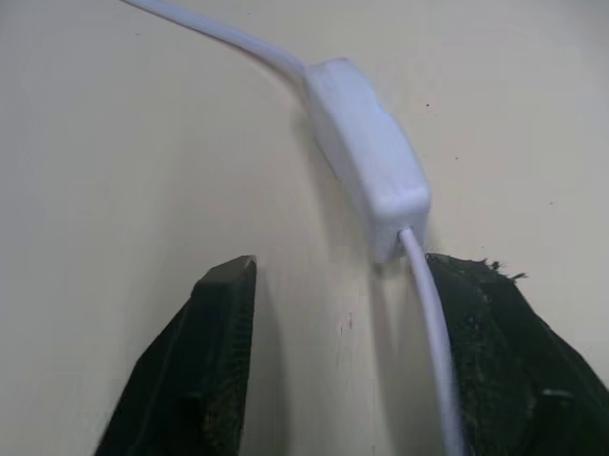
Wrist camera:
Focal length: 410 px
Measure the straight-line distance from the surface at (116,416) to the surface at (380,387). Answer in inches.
That's roughly 2.2in.
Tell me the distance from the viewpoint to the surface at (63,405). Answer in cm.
It's 9.6cm away.
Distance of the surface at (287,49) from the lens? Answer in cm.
Maybe 14.8cm.
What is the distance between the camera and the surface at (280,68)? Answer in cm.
About 14.4cm from the camera.
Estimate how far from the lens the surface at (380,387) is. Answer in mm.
It's roughly 93mm from the lens.
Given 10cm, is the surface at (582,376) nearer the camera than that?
yes
